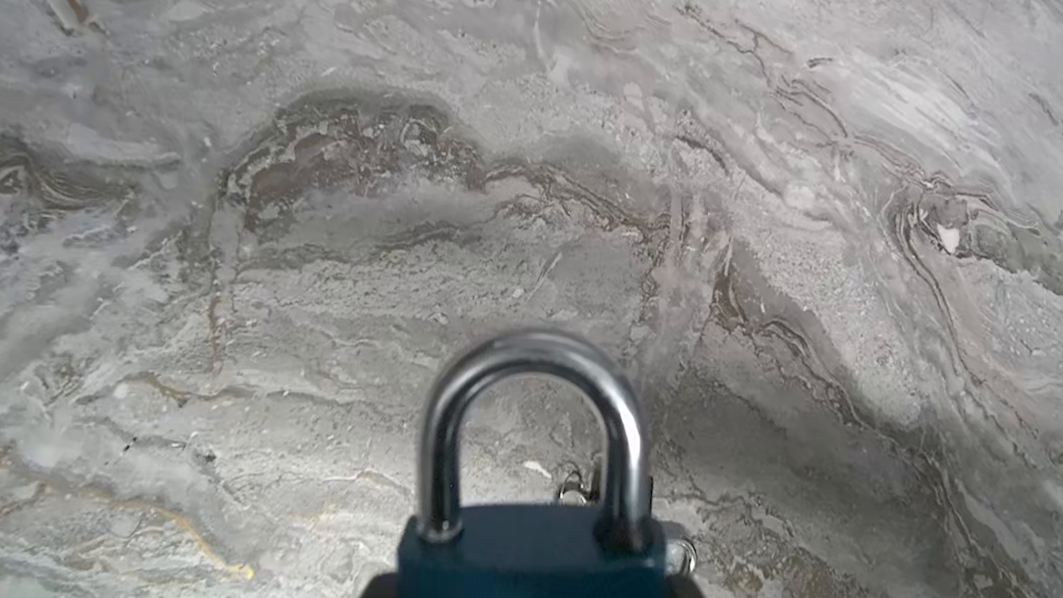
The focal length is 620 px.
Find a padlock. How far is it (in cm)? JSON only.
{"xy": [531, 586], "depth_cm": 8.0}
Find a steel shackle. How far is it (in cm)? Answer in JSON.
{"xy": [525, 352], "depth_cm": 8.4}
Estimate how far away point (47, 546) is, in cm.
22.2
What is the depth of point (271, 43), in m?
0.28
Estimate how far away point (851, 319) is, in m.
0.38
